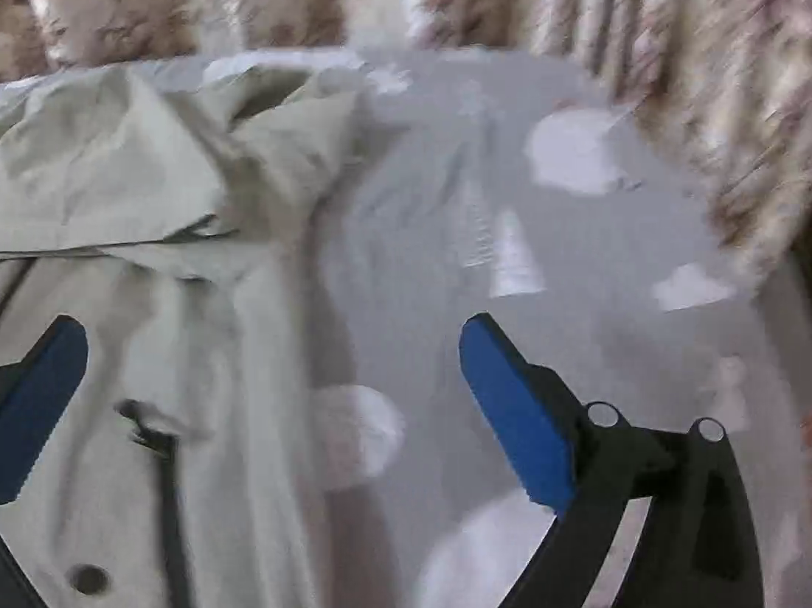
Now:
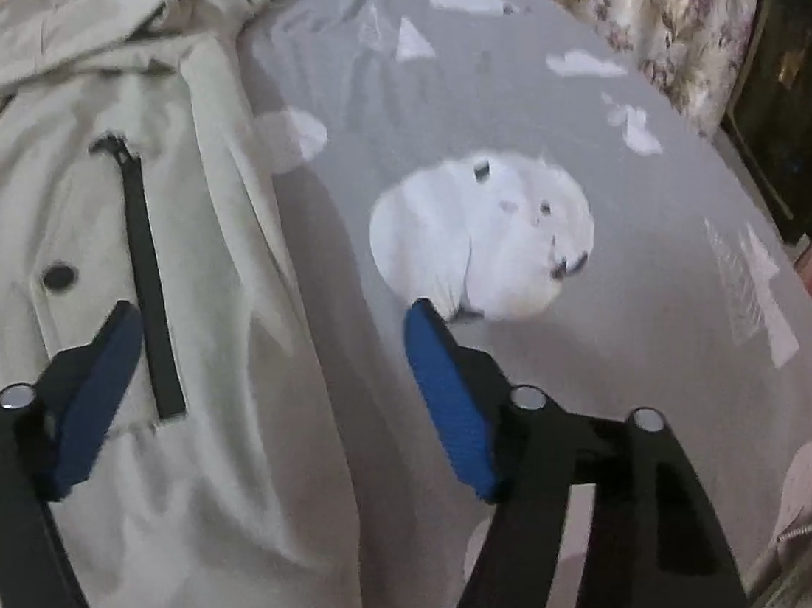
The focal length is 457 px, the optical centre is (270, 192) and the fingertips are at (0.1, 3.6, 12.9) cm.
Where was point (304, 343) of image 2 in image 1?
out of view
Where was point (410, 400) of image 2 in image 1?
out of view
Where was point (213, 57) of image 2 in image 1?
[273, 298]
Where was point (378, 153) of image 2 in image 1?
[454, 472]
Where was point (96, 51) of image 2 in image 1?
[128, 244]
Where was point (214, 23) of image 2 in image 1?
[278, 222]
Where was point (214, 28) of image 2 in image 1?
[278, 234]
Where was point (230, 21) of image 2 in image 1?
[298, 217]
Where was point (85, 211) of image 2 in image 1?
[114, 504]
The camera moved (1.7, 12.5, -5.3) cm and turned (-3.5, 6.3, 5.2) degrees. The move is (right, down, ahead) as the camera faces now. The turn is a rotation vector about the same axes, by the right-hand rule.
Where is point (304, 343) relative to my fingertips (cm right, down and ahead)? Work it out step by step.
In image 1: out of view, so can't triangulate
Depth by eye ≈ 14.0 cm
Right of the camera ≈ 1.1 cm
Down from the camera ≈ 4.8 cm
From the fingertips = (right, down, depth) − fingertips = (1.1, 4.8, 14.0) − (0.1, 3.6, 12.9) = (1.0, 1.2, 1.1) cm
Between the fingers? maybe
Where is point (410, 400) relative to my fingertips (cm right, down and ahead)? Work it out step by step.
In image 1: out of view, so can't triangulate
Depth by eye ≈ 13.7 cm
Right of the camera ≈ 4.7 cm
Down from the camera ≈ 7.0 cm
From the fingertips = (right, down, depth) − fingertips = (4.7, 7.0, 13.7) − (0.1, 3.6, 12.9) = (4.6, 3.4, 0.8) cm
Between the fingers? no
